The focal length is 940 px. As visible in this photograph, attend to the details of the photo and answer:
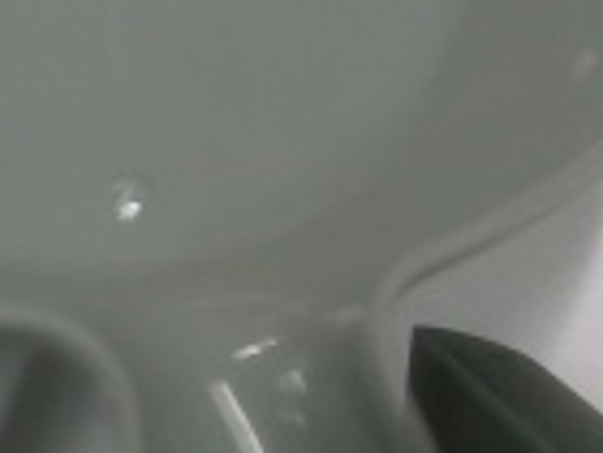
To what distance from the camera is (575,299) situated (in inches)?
6.64

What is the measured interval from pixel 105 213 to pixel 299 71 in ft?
0.136

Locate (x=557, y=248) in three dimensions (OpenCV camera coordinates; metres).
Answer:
(0.042, 0.004, 0.172)

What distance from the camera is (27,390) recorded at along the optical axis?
11.4 cm

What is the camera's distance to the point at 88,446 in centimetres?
11.3

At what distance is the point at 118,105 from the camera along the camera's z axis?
139mm

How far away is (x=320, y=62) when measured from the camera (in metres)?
0.153

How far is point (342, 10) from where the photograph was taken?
0.525 feet

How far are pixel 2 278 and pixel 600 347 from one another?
10.1cm

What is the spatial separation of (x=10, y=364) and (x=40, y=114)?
0.039 meters

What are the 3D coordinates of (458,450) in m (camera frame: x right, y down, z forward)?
(0.014, 0.021, 0.090)

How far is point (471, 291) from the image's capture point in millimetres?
161

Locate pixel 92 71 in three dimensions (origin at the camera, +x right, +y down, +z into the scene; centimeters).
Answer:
(-3.2, -2.3, 14.1)

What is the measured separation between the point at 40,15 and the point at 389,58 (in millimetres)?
55

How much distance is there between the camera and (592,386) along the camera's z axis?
0.531ft

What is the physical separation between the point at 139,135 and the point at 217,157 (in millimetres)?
12

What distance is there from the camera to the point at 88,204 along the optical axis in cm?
12.7
